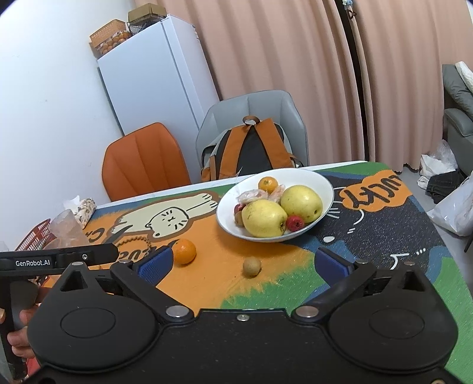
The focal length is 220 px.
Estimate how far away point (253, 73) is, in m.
1.34
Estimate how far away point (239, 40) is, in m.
1.22
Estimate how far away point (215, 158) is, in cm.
82.2
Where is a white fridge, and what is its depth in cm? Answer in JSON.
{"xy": [156, 76], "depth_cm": 98.2}
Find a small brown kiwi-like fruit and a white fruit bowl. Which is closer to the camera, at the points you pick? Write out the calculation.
Small brown kiwi-like fruit: pixel (252, 264), depth ≈ 29.1 cm
White fruit bowl: pixel (288, 176), depth ≈ 44.2 cm
Compare the depths: 29.1 < 44.2
Closer to the camera: small brown kiwi-like fruit
